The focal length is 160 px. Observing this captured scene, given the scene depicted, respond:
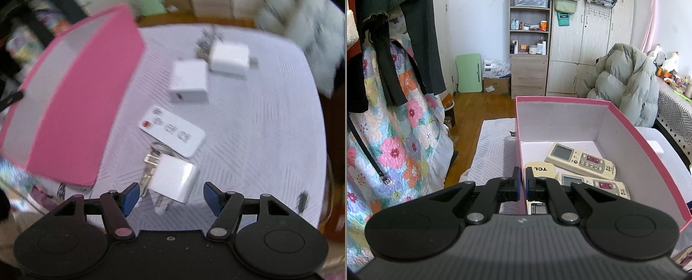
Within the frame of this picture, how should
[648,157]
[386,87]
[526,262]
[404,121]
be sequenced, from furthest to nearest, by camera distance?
[404,121] > [386,87] > [648,157] > [526,262]

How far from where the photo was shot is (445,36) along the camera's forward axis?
5.421 feet

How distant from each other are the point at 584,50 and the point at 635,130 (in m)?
1.86

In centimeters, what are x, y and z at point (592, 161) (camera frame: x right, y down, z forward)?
(13.8, 5.3, 28.7)

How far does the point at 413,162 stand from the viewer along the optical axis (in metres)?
0.68

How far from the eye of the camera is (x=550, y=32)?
1569 mm

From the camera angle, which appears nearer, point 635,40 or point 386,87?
point 386,87

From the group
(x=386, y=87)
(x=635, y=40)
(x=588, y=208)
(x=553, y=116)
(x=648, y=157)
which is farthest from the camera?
(x=635, y=40)

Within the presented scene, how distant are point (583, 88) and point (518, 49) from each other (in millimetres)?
974

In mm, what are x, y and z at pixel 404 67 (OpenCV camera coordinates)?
(-640, -366, 657)

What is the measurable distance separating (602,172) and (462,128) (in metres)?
1.52

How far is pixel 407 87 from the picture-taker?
2.353ft

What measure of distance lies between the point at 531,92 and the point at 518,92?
16.6cm

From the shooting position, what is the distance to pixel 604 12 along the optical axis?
1.31 m

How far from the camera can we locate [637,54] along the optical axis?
2.239ft

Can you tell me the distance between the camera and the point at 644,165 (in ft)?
0.64

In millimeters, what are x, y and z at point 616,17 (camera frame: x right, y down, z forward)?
(1191, -1461, 1352)

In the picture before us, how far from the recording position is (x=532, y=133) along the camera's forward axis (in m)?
0.33

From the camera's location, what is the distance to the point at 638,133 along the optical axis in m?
0.22

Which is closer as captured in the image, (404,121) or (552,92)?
(404,121)

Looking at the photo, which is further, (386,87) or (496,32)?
(496,32)

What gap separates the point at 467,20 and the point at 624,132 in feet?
7.38

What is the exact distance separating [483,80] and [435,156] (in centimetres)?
143.9
